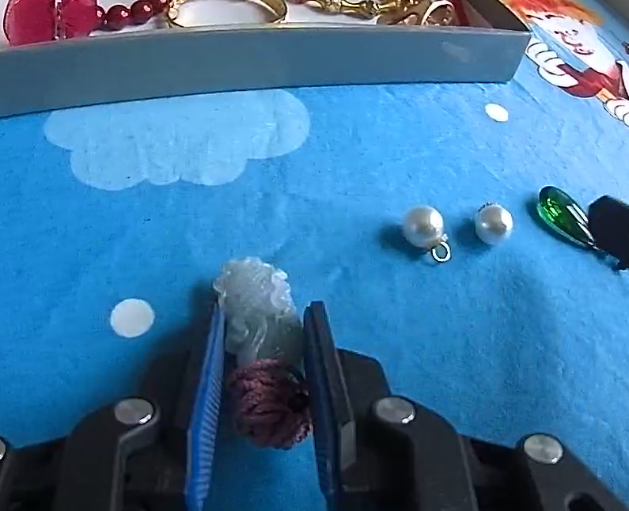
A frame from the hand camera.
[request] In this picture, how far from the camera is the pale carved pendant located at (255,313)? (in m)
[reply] 0.121 m.
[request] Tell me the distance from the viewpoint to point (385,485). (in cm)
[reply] 6.9 cm.
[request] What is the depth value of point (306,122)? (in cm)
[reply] 18.6 cm.
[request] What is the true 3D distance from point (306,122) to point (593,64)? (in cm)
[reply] 23.5 cm.
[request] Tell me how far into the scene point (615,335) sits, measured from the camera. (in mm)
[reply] 156 mm.
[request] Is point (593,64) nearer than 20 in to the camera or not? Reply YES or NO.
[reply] YES.
